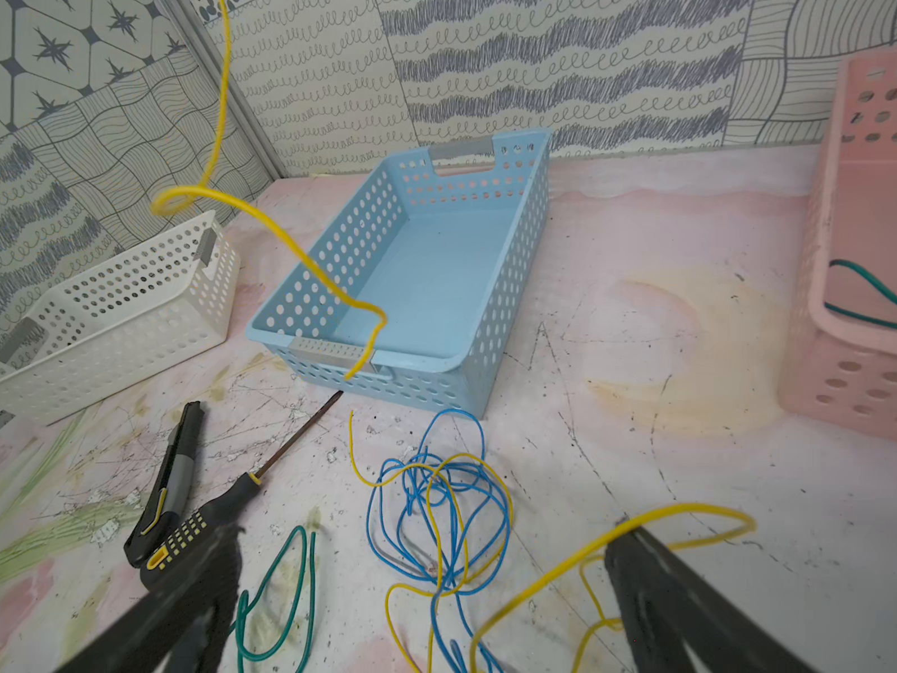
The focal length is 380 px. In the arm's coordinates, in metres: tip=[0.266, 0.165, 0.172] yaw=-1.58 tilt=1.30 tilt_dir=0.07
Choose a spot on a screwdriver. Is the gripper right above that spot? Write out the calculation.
Screwdriver: at (219, 512)
Where the gripper would land: (511, 659)
Error right in the image ≈ -0.208 m
Error up in the image ≈ 0.088 m
Image right, in the arm's axes = (cos(yaw), sin(yaw)) = (cos(-1.58), sin(-1.58)) = (-0.009, -1.000)
Image up, in the arm's axes = (-sin(yaw), cos(yaw)) = (1.000, -0.009)
Move = error right × image right + error up × image up = -0.208 × (-0.009, -1.000) + 0.088 × (1.000, -0.009) = (0.090, 0.207) m
Target = tip + move = (0.266, 0.165) + (0.090, 0.207) = (0.356, 0.372) m
Distance to move = √(0.090² + 0.207²) = 0.226 m
Lined up (within 0.02 m)? 0.226 ≥ 0.02, so no
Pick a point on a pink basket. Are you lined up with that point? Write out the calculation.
Pink basket: at (839, 384)
Where the gripper would land: (511, 659)
Error right in the image ≈ 0.192 m
Error up in the image ≈ 0.091 m
Image right, in the arm's axes = (cos(yaw), sin(yaw)) = (cos(-1.58), sin(-1.58)) = (-0.009, -1.000)
Image up, in the arm's axes = (-sin(yaw), cos(yaw)) = (1.000, -0.009)
Move = error right × image right + error up × image up = 0.192 × (-0.009, -1.000) + 0.091 × (1.000, -0.009) = (0.089, -0.193) m
Target = tip + move = (0.266, 0.165) + (0.089, -0.193) = (0.355, -0.028) m
Distance to move = √(0.089² + (-0.193)²) = 0.213 m
Lined up (within 0.02 m)? 0.213 ≥ 0.02, so no
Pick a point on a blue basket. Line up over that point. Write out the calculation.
Blue basket: at (428, 246)
Where the gripper would land: (511, 659)
Error right in the image ≈ -0.035 m
Error up in the image ≈ 0.369 m
Image right, in the arm's axes = (cos(yaw), sin(yaw)) = (cos(-1.58), sin(-1.58)) = (-0.009, -1.000)
Image up, in the arm's axes = (-sin(yaw), cos(yaw)) = (1.000, -0.009)
Move = error right × image right + error up × image up = -0.035 × (-0.009, -1.000) + 0.369 × (1.000, -0.009) = (0.369, 0.032) m
Target = tip + move = (0.266, 0.165) + (0.369, 0.032) = (0.635, 0.197) m
Distance to move = √(0.369² + 0.032²) = 0.370 m
Lined up already (within 0.02 m)? 0.370 ≥ 0.02, so no
